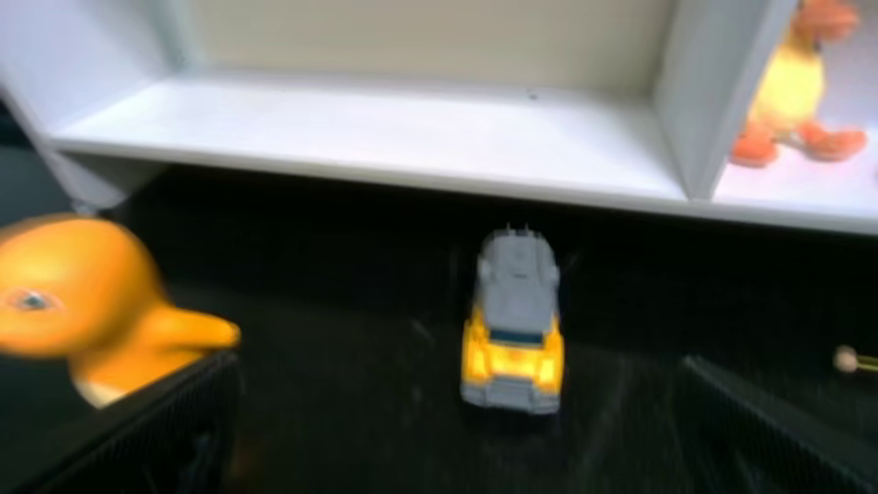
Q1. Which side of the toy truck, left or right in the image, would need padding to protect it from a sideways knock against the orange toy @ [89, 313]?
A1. left

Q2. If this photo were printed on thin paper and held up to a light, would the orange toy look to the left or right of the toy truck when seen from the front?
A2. left

